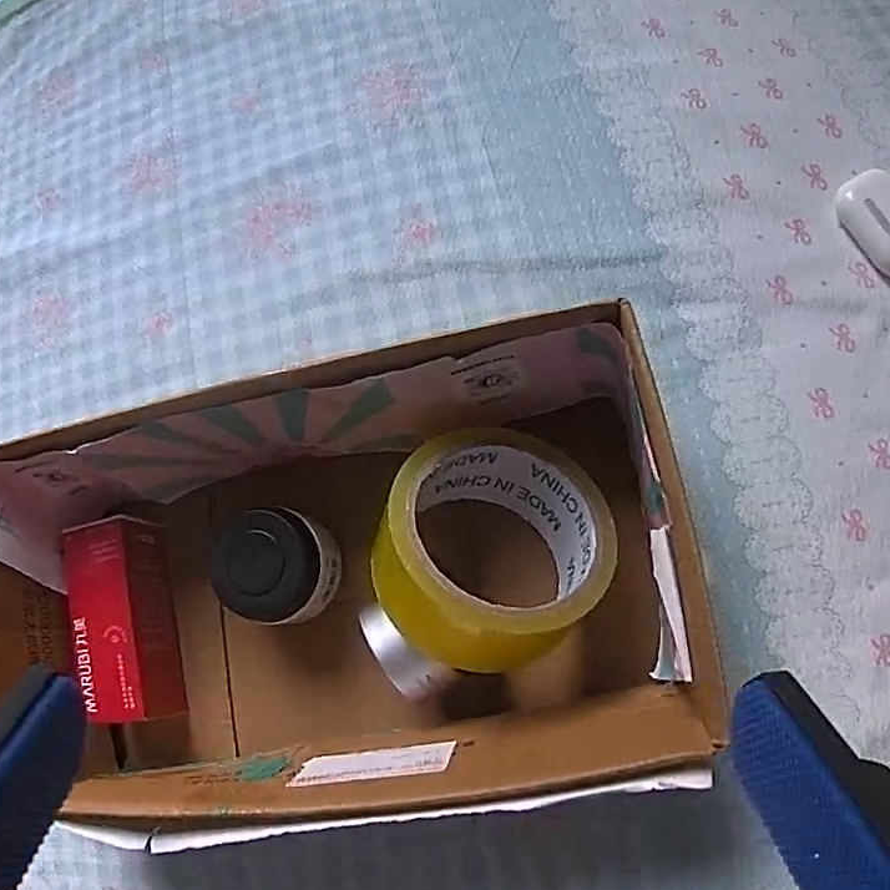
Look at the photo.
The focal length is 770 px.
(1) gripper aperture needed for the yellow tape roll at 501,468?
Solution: 8.8 cm
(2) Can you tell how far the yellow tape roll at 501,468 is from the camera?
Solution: 32.6 cm
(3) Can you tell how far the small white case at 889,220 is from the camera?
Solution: 31.2 cm
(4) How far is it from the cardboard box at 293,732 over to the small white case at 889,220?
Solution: 39.4 cm
